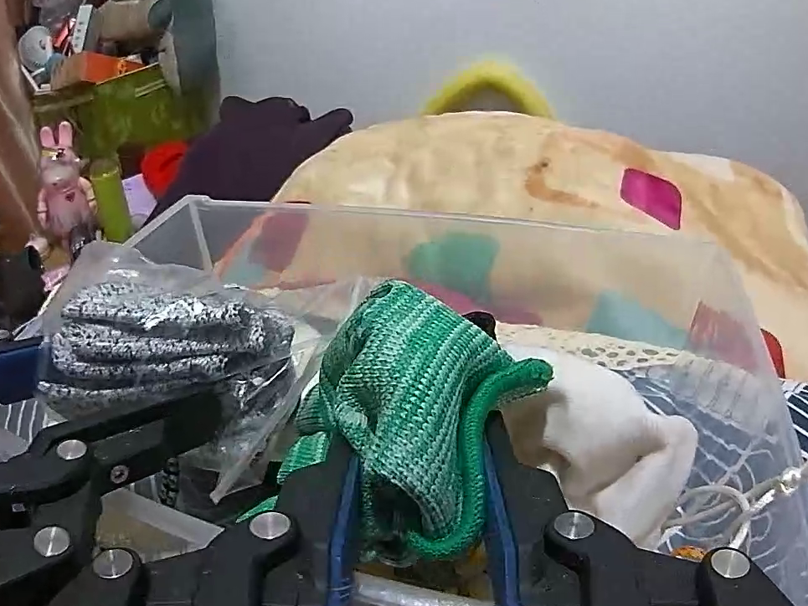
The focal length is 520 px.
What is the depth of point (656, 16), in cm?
109.0
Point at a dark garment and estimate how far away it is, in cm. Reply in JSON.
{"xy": [259, 142], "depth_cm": 72.6}
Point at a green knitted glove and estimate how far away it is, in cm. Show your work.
Location: (413, 381)
Endpoints: (363, 533), (459, 315)
Size in the image = √((459 − 363)² + (533 − 315)²) = 238 px
Actual size ≈ 5.0 cm
Depth = focal length × actual size ÷ size in the image = 520 × 5.0 ÷ 238 = 10.9 cm
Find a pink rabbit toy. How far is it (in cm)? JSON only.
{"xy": [64, 195], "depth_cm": 84.3}
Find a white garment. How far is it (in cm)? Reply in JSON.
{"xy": [618, 459], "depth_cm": 11.9}
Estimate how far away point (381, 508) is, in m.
0.10
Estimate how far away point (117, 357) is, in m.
0.12
